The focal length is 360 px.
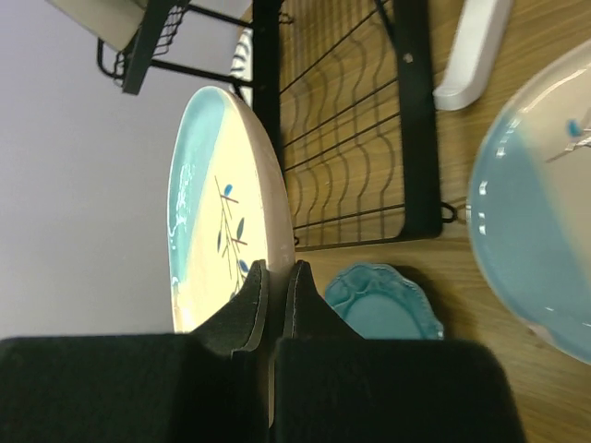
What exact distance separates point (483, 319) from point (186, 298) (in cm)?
24.0

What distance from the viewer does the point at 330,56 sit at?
0.459 metres

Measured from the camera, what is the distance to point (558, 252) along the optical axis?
242 mm

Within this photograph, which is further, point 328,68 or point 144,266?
point 144,266

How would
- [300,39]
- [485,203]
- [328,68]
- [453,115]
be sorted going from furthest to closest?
[300,39] > [328,68] > [453,115] > [485,203]

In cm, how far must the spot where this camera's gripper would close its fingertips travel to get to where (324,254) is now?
34.8

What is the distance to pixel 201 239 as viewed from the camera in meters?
0.250

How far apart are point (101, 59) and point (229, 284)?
37.8cm

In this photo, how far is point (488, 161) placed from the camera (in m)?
0.283

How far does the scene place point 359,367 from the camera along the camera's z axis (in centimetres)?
3.2

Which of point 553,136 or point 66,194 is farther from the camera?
point 66,194

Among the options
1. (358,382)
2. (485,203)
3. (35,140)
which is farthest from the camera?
(35,140)

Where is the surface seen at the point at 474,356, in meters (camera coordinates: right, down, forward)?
(0.016, 0.012, 0.032)

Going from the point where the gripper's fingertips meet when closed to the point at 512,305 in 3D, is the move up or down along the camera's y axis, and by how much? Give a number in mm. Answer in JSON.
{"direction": "down", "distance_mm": 41}

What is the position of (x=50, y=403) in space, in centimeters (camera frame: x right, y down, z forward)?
(-2.1, 1.5, 3.0)

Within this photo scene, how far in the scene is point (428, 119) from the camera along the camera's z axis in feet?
1.025

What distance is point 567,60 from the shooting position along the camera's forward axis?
23.7cm

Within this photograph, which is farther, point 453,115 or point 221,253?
point 453,115

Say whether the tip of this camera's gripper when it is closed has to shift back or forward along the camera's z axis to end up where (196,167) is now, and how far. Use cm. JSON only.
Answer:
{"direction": "forward", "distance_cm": 9.9}

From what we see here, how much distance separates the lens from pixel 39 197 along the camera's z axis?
0.654m

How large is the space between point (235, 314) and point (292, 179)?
0.451 m

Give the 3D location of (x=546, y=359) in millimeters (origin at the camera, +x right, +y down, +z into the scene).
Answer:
(177, 97, 256)

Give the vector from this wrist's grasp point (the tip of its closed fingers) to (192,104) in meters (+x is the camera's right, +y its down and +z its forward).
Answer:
(-0.058, -0.091, 0.069)

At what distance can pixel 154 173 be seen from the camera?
755 millimetres

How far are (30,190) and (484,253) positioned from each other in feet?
2.405

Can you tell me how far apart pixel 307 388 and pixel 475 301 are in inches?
12.41

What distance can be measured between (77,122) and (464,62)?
0.684 metres
